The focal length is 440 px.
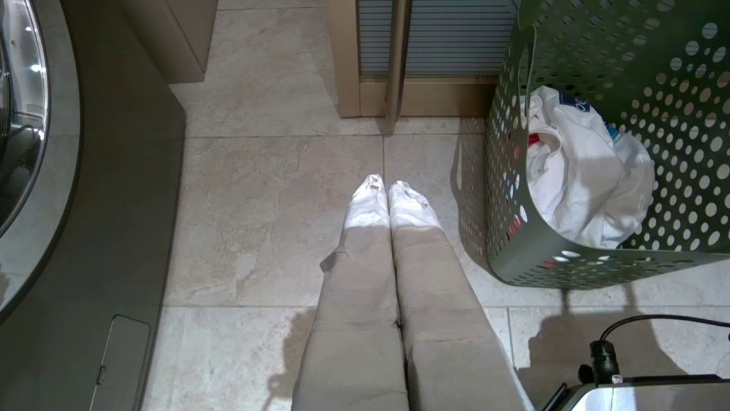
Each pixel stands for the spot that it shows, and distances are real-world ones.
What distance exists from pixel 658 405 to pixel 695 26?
1.666ft

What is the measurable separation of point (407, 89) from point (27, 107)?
0.583m

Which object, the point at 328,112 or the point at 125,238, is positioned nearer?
the point at 125,238

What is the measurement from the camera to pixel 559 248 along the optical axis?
506 mm

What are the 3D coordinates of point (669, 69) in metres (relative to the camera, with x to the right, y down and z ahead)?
(0.454, -0.203, 0.681)

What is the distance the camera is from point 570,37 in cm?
69.5

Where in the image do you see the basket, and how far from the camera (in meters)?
(522, 264), 0.610 meters

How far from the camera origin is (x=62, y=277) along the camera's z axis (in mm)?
483

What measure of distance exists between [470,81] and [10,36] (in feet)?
2.168

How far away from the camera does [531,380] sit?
0.703 m

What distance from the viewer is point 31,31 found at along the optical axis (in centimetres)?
40.9

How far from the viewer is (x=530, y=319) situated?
73.5 centimetres

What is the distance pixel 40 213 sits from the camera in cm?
42.1

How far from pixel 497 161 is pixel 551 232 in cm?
19.4

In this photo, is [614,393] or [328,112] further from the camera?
[328,112]

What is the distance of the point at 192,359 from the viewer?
745mm

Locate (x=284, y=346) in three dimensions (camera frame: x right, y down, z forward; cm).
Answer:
(-13.9, 24.2, 74.1)

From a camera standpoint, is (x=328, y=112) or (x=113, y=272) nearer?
(x=113, y=272)
